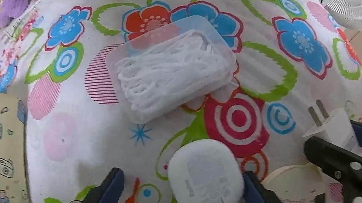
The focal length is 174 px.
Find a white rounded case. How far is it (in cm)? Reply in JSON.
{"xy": [206, 179], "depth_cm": 10.1}
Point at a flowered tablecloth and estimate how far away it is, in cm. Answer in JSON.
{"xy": [235, 12], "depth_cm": 15.1}
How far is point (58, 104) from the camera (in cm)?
13.9
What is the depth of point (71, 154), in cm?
12.7
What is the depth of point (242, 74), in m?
0.134
